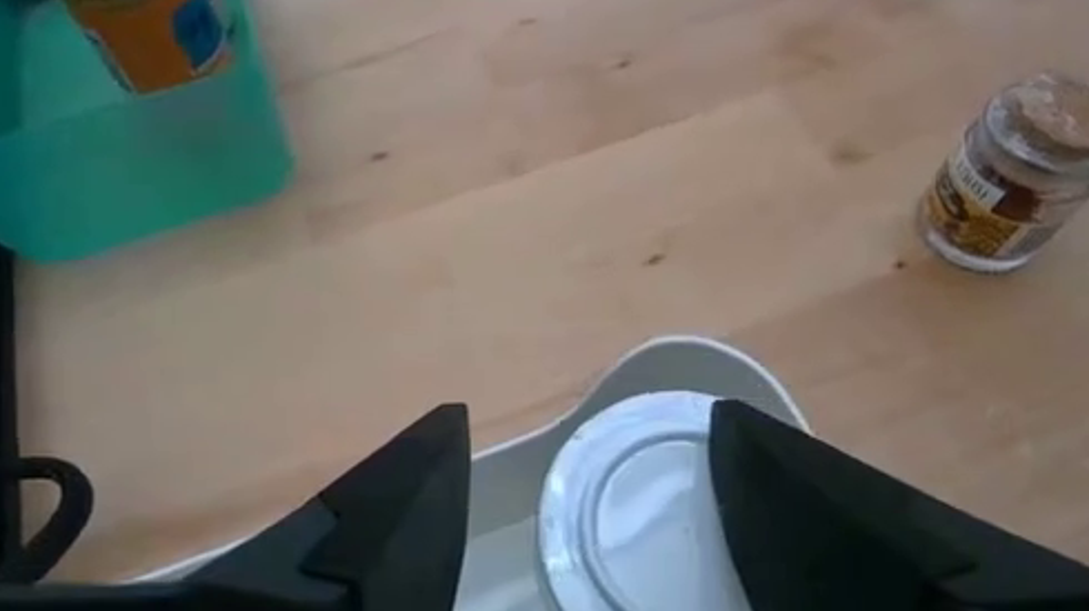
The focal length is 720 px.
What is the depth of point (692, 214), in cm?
27.1
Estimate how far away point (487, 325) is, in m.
0.252
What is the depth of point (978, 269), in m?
0.250
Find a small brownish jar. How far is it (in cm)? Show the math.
Pixel: (1036, 152)
Endpoints: (969, 129), (1072, 213)
Span in the image = √((1072 − 969)² + (213 − 129)²) = 133 px
Actual span ≈ 4.0 cm
Distance from the camera = focal length × actual span ÷ span in the image = 720 × 4.0 ÷ 133 = 21.7 cm
